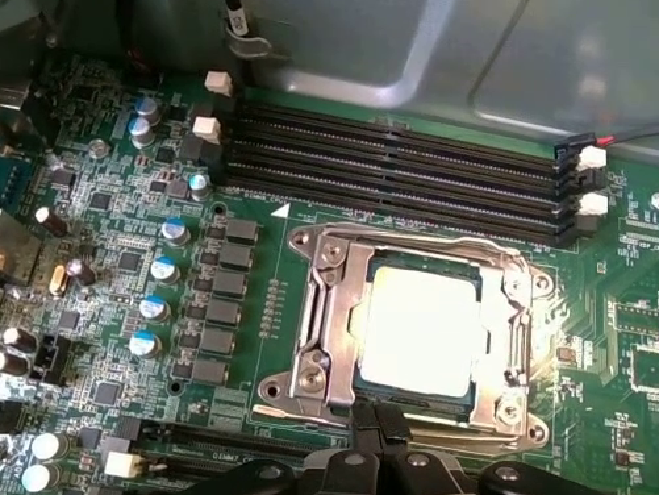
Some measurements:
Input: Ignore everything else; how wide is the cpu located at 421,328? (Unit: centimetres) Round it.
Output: Roughly 4 centimetres.
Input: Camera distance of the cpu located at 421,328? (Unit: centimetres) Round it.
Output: Roughly 18 centimetres.
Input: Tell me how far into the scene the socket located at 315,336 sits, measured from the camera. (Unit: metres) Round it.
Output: Roughly 0.18 metres.
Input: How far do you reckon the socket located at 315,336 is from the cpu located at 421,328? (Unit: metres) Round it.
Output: Roughly 0.04 metres.
